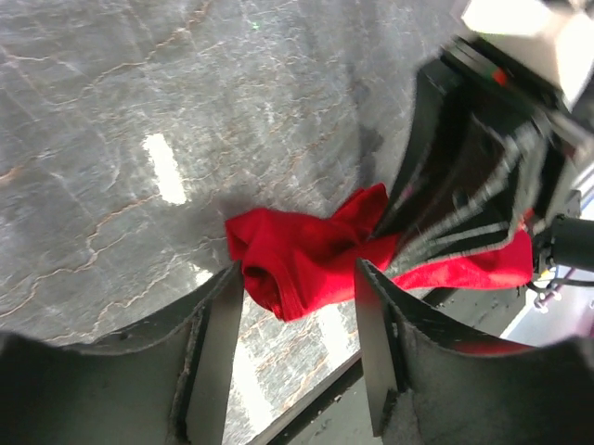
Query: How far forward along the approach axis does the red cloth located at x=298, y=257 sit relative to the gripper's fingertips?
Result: I'd say 0.7 inches.
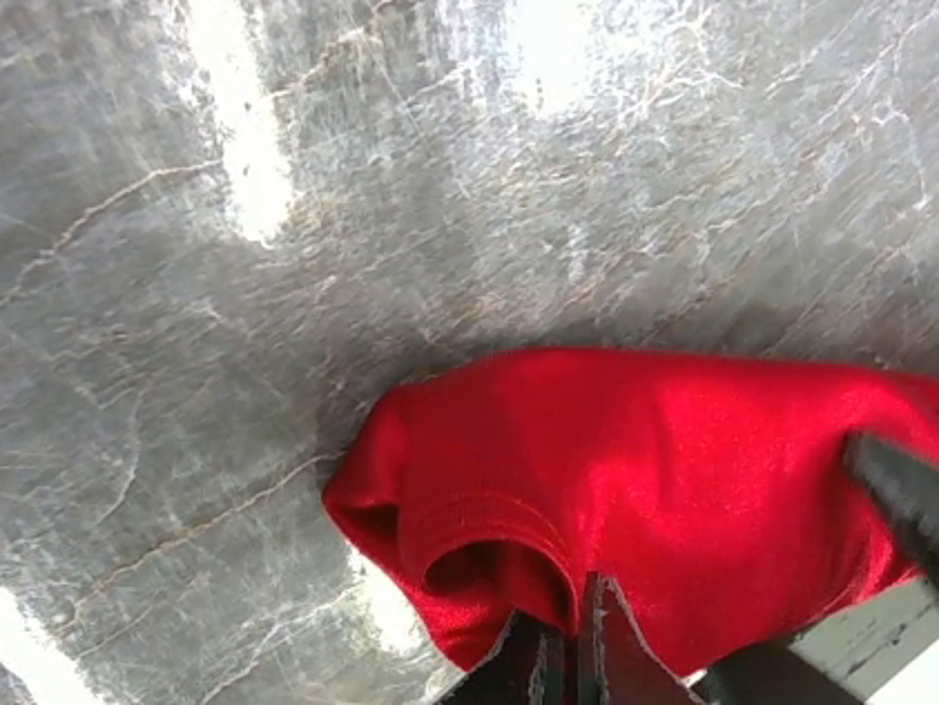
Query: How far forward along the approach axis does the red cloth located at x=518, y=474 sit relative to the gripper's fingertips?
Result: I'd say 0.2 inches.
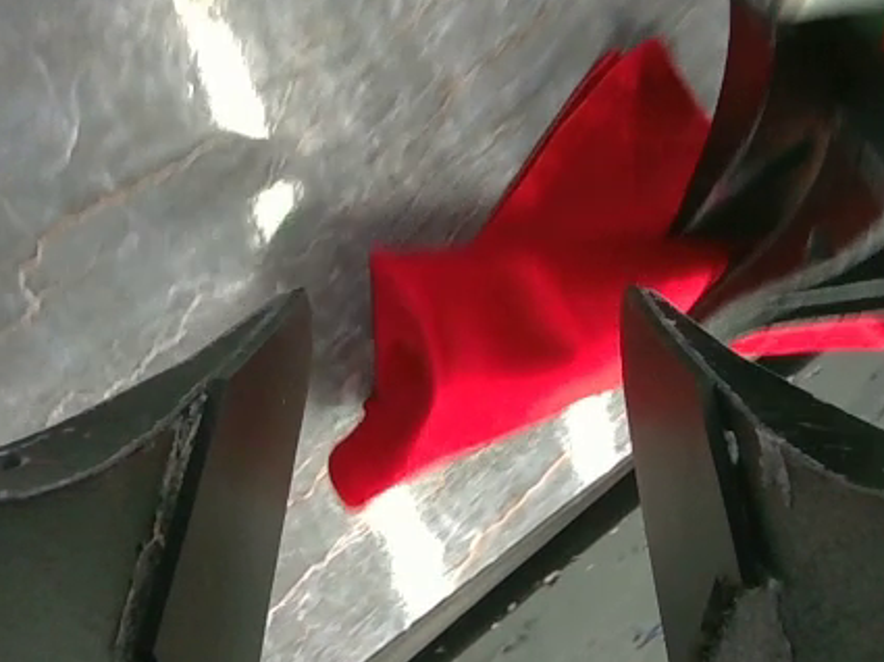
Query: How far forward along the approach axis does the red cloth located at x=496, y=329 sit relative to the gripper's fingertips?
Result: I'd say 0.6 inches.
